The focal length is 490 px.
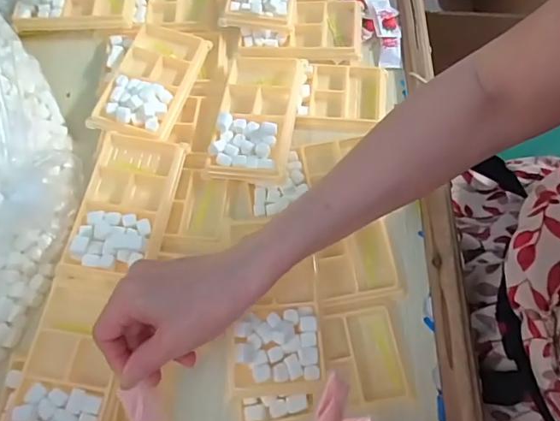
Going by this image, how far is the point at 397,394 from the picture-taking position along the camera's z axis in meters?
0.384

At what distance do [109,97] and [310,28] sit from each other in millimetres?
223

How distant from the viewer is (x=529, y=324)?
0.361 metres

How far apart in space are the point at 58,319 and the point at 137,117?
0.623ft

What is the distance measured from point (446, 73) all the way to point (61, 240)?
1.148 feet

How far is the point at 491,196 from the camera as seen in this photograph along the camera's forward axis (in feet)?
1.604

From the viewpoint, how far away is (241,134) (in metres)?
0.454

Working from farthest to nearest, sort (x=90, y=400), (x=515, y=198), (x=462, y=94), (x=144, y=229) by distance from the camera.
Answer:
(x=515, y=198) > (x=144, y=229) > (x=90, y=400) > (x=462, y=94)

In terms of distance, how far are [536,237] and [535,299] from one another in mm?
43

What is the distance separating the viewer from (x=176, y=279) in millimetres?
320

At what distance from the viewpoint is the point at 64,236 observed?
437 mm

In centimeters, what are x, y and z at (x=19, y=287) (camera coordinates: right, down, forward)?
(-21.4, 6.2, 41.0)

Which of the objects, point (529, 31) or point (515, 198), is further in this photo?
point (515, 198)

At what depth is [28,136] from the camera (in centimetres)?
43.7

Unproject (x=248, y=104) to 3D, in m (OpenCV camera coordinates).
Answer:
(-0.032, -0.109, 0.493)

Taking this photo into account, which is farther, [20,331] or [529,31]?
[20,331]

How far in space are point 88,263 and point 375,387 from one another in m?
0.250

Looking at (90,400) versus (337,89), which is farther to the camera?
(337,89)

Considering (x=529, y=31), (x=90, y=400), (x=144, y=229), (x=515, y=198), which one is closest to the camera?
(x=529, y=31)

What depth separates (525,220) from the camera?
366mm

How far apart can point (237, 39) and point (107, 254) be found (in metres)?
0.269

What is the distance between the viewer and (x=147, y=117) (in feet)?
1.510

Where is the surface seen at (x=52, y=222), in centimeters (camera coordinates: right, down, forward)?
(-19.8, 0.9, 43.0)
